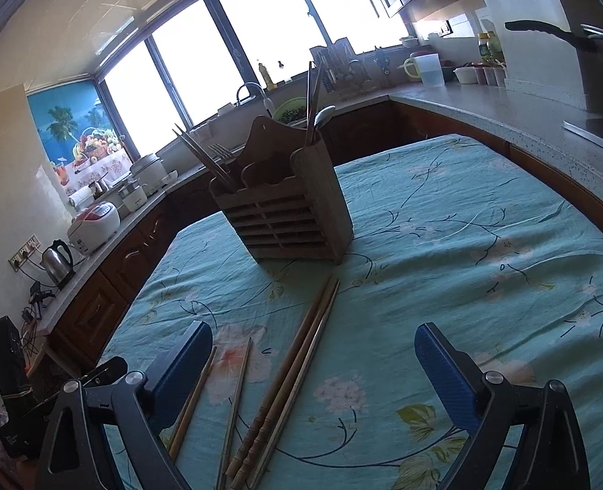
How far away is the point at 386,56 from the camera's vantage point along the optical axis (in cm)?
125.9

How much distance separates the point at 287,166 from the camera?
31.1 cm

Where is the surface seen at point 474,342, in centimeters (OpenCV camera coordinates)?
(13.2, 7.5, 15.6)

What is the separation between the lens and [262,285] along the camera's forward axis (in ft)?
1.09

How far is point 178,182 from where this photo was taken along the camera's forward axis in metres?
1.44

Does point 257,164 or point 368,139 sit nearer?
point 257,164

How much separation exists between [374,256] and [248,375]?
0.613 ft

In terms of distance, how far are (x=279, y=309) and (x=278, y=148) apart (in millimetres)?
193

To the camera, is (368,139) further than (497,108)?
Yes

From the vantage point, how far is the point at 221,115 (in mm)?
1687

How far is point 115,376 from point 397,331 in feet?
0.83

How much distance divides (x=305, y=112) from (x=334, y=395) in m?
1.54

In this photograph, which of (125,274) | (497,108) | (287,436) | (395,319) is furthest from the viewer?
(125,274)

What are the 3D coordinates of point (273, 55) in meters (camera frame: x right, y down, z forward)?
(-0.231, -1.442, 1.569)

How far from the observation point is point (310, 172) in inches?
10.06

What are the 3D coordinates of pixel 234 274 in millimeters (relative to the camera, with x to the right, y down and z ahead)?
(-103, 45, 383)

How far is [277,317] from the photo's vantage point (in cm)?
27.3

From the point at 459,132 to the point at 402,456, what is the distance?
2.200 feet

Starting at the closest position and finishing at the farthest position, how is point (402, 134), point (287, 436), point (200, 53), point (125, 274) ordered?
1. point (287, 436)
2. point (125, 274)
3. point (402, 134)
4. point (200, 53)

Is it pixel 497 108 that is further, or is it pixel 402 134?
pixel 402 134

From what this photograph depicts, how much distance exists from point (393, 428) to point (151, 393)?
15.3cm

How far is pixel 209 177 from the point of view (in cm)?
139.6

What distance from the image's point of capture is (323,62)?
1.31 m
